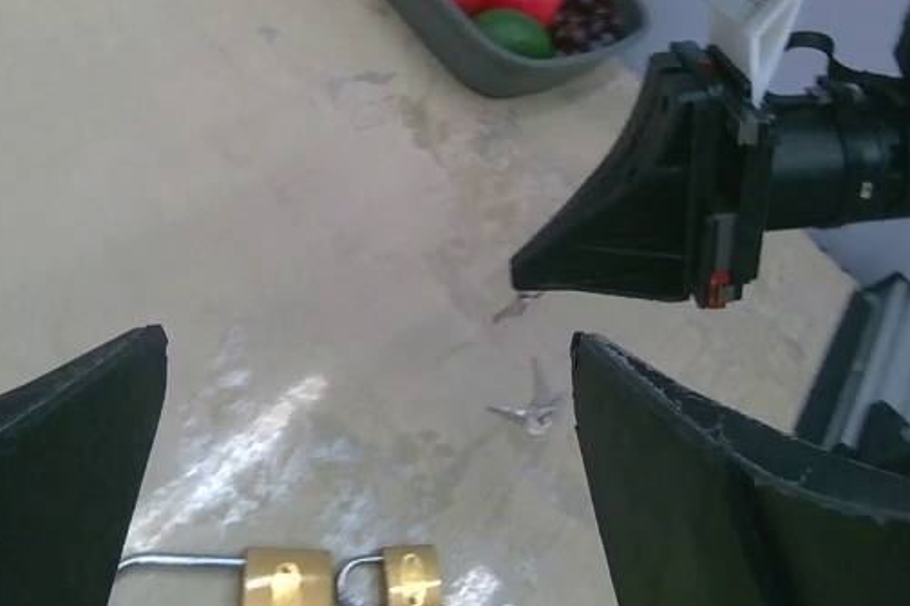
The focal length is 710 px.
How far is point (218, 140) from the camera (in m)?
0.500
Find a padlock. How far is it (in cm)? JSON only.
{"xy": [415, 588], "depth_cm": 37.3}
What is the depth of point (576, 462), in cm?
46.9
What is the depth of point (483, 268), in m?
0.530
